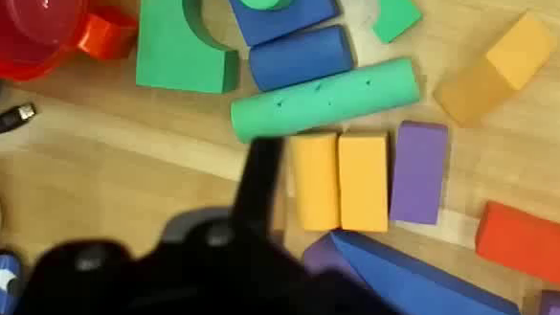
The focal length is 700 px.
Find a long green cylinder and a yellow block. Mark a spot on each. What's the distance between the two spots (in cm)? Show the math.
Long green cylinder: pixel (327, 98), depth: about 44.1 cm
Yellow block: pixel (363, 184), depth: about 43.8 cm
Difference across the image: about 5.8 cm
Depth difference = 44.1 - 43.8 = 0.3 cm
Straight-line distance = sqrt(difference across the image^2 + depth difference^2) = sqrt(5.8^2 + 0.3^2) = 5.8 cm
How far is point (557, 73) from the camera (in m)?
0.444
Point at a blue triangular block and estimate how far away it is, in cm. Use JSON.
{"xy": [432, 283], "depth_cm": 44.6}
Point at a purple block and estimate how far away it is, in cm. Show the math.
Location: (420, 171)
Edge pixels: (413, 223), (423, 123)
Apparent size = sqrt((423 - 413)^2 + (223 - 123)^2) = 100 px
Physical size: about 6.4 cm
Depth = focal length * physical size / apparent size = 700 * 6.4 / 100 = 44.8 cm
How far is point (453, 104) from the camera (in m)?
0.441
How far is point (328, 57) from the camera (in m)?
0.444
